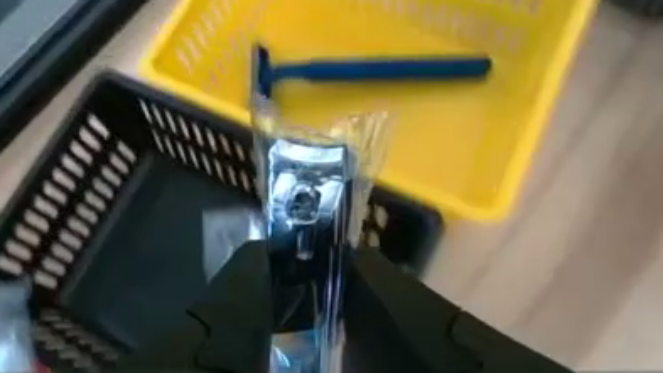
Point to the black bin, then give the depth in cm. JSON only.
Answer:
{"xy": [110, 213], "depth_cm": 24.6}

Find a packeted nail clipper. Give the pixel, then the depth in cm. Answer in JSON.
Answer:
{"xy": [302, 198], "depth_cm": 9.3}

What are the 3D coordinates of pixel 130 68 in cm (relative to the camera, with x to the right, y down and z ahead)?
(-10.6, -6.2, 27.6)

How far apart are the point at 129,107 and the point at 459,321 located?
0.191 metres

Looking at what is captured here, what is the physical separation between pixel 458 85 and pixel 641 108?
0.080m

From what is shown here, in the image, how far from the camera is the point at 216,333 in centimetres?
6.8

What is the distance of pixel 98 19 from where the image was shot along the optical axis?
0.882ft

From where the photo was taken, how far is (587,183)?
0.251 meters

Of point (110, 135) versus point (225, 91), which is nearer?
point (110, 135)

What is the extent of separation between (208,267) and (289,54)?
0.114m

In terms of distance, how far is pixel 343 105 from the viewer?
264 mm

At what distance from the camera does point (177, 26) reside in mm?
221

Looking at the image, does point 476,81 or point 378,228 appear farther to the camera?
point 476,81

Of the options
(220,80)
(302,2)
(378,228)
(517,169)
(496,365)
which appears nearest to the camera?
(496,365)

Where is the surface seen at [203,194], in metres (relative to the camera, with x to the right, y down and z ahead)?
(-0.060, 0.004, 0.250)

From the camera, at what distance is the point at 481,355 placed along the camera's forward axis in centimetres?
6.7

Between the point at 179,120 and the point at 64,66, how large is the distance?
98 mm

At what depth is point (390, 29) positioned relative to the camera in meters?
0.279

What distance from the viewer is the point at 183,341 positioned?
6.6 centimetres
